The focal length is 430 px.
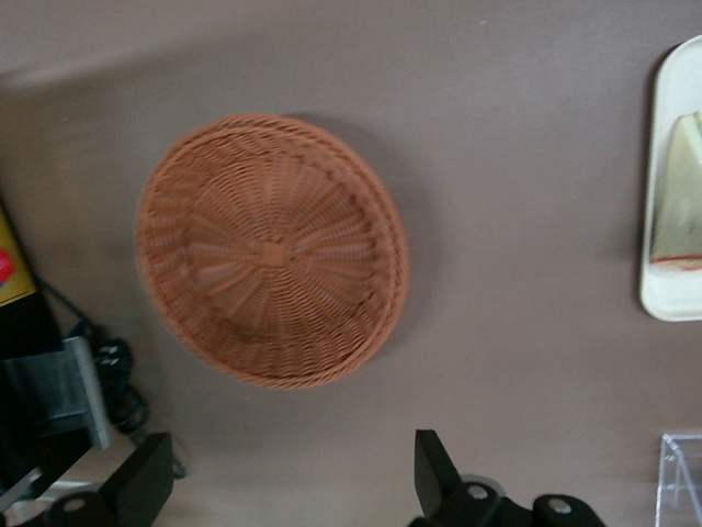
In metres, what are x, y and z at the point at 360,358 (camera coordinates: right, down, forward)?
(0.007, 0.095, 0.454)

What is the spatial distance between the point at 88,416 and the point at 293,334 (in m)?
0.266

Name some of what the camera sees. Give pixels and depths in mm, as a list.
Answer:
- tray (658,299): 438 mm
- sandwich (671,209): 406 mm

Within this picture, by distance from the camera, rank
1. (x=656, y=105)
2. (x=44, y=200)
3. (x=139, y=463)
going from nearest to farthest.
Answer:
(x=139, y=463) < (x=656, y=105) < (x=44, y=200)

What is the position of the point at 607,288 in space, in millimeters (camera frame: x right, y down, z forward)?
(267, 20, 446)

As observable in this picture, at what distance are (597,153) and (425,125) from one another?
16.8 cm

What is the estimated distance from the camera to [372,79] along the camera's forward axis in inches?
16.50

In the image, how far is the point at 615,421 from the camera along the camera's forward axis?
0.490 m

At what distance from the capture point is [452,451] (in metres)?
0.538

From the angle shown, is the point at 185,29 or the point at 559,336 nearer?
the point at 185,29

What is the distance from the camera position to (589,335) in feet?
1.524

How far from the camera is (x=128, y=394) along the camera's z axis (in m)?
0.579

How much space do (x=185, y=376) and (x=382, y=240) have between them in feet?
1.101

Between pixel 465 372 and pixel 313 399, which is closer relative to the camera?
pixel 465 372

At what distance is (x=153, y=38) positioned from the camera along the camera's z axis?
44.0cm

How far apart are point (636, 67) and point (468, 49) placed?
0.150 meters

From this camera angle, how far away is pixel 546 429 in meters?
0.508

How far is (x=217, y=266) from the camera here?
0.491 meters
